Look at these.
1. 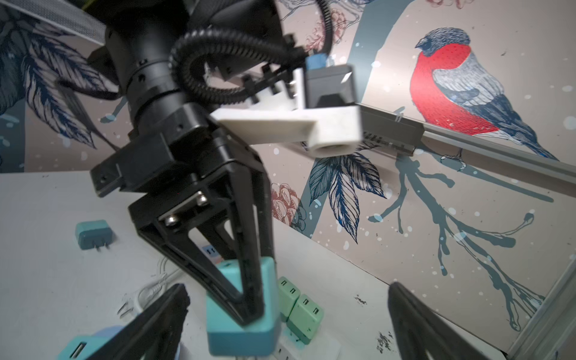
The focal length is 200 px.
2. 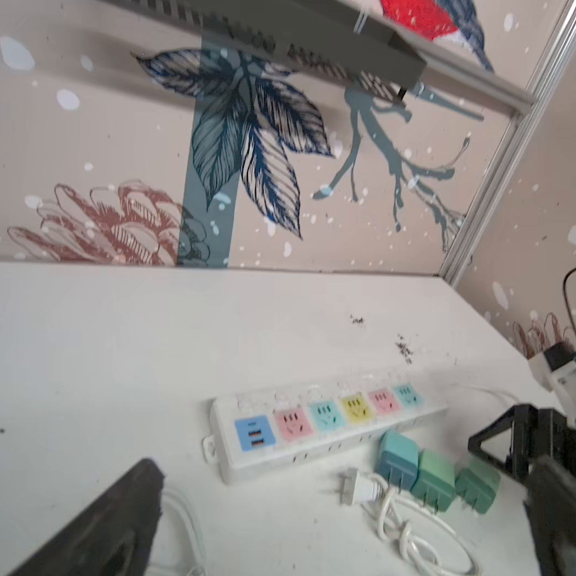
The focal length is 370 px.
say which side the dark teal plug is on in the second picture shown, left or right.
right

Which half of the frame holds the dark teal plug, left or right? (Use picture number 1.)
left

